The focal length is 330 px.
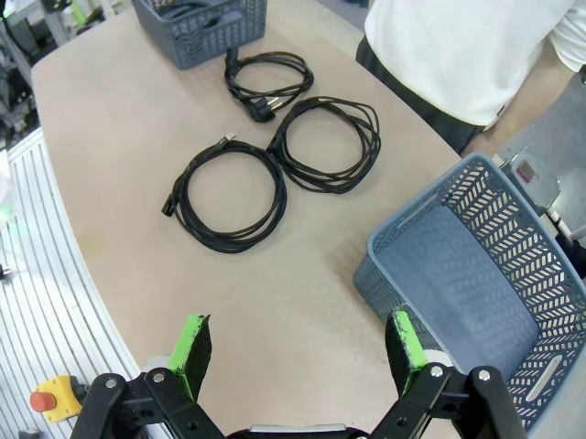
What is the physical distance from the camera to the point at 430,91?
0.519 meters

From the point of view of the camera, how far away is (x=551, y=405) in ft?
0.833

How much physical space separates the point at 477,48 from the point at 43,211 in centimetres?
90.7

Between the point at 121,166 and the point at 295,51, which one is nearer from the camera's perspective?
the point at 121,166

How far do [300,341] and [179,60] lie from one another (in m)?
0.526

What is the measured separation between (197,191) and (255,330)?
8.60 inches

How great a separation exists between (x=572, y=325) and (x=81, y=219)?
751 mm

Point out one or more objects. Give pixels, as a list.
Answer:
- small cable (264,110)
- big cable (230,241)

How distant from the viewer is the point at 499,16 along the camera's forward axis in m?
0.352

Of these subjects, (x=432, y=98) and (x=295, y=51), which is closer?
(x=432, y=98)

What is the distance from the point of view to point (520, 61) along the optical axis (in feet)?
1.289

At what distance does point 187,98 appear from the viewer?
0.544m

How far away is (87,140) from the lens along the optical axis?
50.3 centimetres

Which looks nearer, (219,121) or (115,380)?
(115,380)

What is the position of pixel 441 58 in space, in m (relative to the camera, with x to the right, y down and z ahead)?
(0.250, -0.285, 0.468)

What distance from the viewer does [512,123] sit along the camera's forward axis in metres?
0.521

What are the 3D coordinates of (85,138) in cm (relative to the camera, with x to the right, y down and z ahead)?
(-37.9, -16.2, 50.5)

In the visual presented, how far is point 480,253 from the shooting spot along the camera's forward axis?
1.490ft
